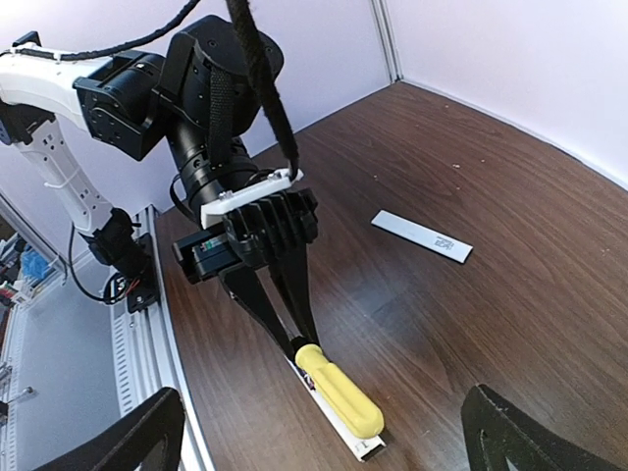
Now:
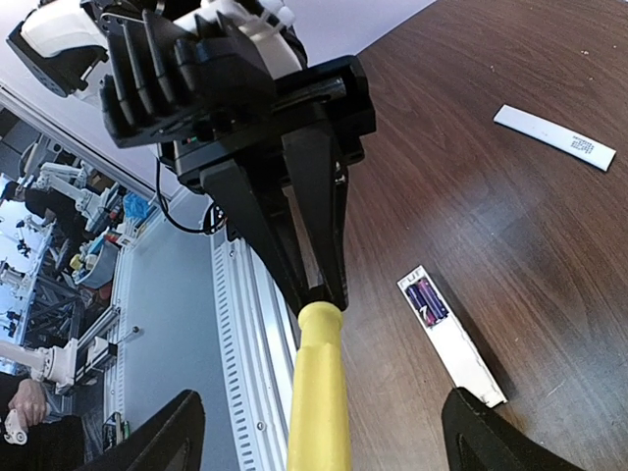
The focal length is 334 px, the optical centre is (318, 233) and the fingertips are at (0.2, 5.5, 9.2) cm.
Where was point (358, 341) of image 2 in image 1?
[252, 405]
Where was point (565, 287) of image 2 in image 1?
[427, 354]
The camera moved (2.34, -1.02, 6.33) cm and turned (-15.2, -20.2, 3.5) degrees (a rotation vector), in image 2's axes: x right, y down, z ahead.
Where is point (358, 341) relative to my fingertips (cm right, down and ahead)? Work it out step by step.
Same point in image 1: (252, 405)
Lens distortion: too large to triangulate
Estimated depth ≈ 33.3 cm
Right of the camera ≈ 4.2 cm
Down from the camera ≈ 11.3 cm
Offset = (right, down, depth) − fingertips = (4.2, 11.3, 33.3) − (0.2, 5.5, 9.2) = (4.0, 5.8, 24.1) cm
Would closing now pinch that exact spot? no
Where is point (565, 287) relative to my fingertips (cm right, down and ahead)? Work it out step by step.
Same point in image 1: (427, 354)
Lens distortion: too large to triangulate
Estimated depth ≈ 23.2 cm
Right of the camera ≈ 21.5 cm
Down from the camera ≈ 4.7 cm
Offset = (right, down, depth) − fingertips = (21.5, 4.7, 23.2) − (0.2, 5.5, 9.2) = (21.3, -0.8, 14.0) cm
Would closing now pinch that exact spot? no
